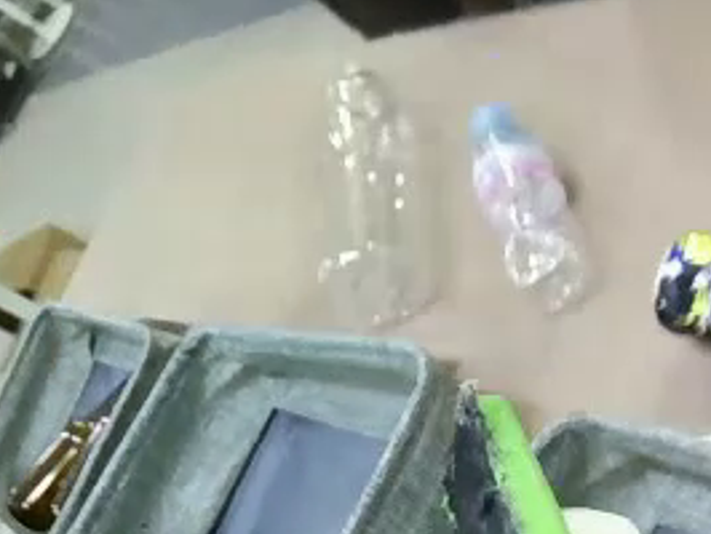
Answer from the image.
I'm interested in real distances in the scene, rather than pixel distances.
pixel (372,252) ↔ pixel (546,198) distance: 19.4 cm
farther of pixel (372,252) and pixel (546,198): pixel (372,252)
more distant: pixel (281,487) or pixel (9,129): pixel (9,129)
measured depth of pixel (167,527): 74.1 cm
